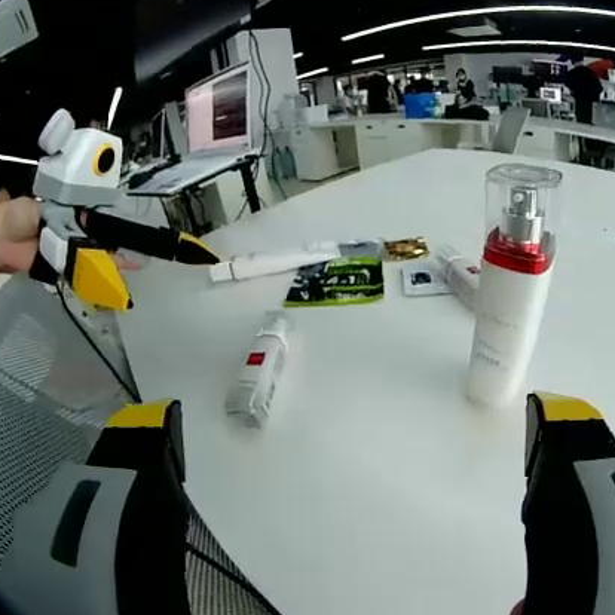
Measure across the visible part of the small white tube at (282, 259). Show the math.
True size ≈ 19.2 cm
Endpoints: (209, 273), (339, 249)
Size in pixels = sqrt((339 - 209)^2 + (273 - 249)^2) = 132 px
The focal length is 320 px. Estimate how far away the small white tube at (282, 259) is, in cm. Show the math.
Distance = focal length * true size / size in pixels = 320 * 19.2 / 132 = 46.5 cm
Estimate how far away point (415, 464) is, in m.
0.18
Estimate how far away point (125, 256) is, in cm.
23.8
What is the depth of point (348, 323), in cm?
32.1
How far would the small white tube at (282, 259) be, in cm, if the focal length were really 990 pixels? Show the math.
Distance = focal length * true size / size in pixels = 990 * 19.2 / 132 = 144.0 cm
